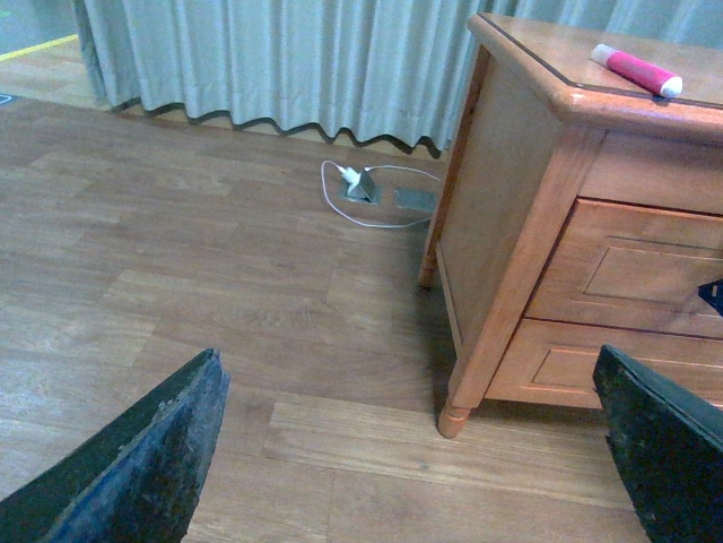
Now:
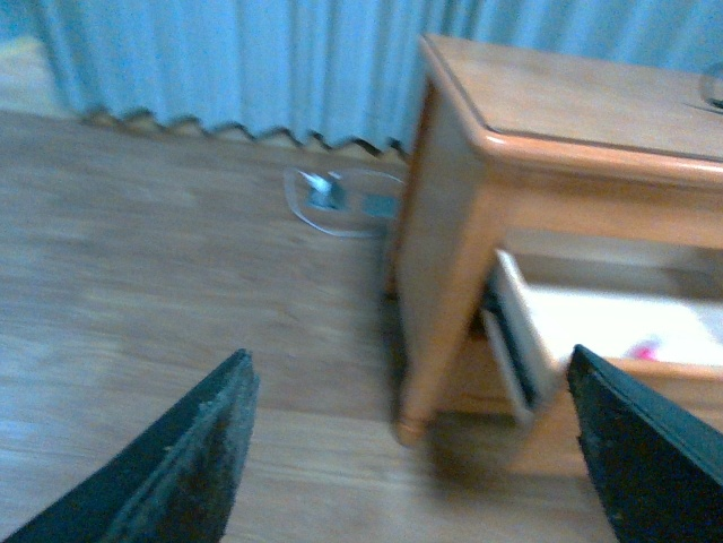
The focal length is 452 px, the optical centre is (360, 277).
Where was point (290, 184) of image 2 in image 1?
[322, 176]
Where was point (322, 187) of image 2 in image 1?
[354, 179]
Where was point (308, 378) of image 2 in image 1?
[345, 366]
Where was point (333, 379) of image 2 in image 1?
[371, 368]
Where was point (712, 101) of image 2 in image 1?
out of view
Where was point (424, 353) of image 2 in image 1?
[477, 335]
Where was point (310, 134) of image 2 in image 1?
[340, 129]
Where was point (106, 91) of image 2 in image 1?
[141, 82]
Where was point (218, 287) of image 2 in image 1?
[252, 274]
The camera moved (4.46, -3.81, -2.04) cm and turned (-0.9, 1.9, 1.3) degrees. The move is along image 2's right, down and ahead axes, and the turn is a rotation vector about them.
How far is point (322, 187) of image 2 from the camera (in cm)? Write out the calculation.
Same point in image 1: (354, 179)
Lens distortion: small
Without the rotation = (354, 179) rotated by (0.9, -1.9, -1.3) degrees = (337, 172)
Parallax in x = 337 - 322 = 15 px
Pixels from centre = 337 - 360 = -23 px
Depth = (focal length * move right - pixels from centre * move ahead) / parallax = (452 * 4.46 - (-23) * (-2.04)) / 15 = (2015.92 - 46.92) / 15 = 1969 / 15 = 131.3 cm
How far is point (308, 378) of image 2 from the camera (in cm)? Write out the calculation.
Same point in image 1: (345, 366)
Lens distortion: small
Without the rotation = (345, 366) rotated by (0.9, -1.9, -1.3) degrees = (332, 359)
Parallax in x = 332 - 308 = 24 px
Pixels from centre = 332 - 360 = -28 px
Depth = (focal length * move right - pixels from centre * move ahead) / parallax = (452 * 4.46 - (-28) * (-2.04)) / 24 = (2015.92 - 57.12) / 24 = 1958.8 / 24 = 81.6 cm
